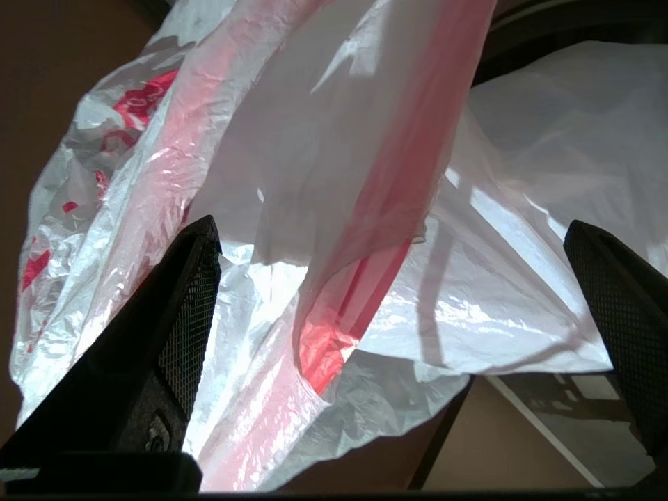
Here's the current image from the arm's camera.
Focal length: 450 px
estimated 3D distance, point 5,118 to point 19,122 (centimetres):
1.4
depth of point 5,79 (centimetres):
57.4
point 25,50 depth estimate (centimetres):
59.6
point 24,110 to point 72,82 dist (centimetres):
7.5
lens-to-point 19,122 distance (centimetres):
56.5
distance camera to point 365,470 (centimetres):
69.8
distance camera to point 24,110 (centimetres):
57.1
